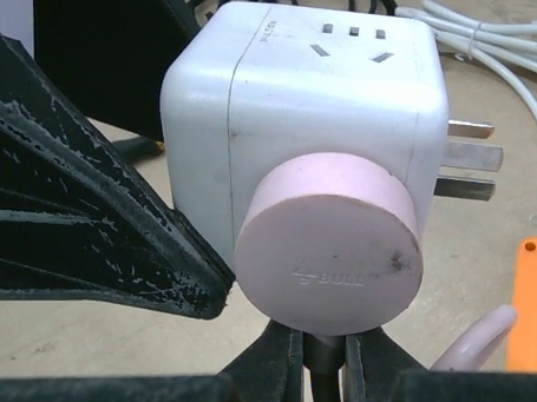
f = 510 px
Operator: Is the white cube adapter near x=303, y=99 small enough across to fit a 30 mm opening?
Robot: no
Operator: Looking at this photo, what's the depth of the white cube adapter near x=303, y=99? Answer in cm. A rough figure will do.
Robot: 10 cm
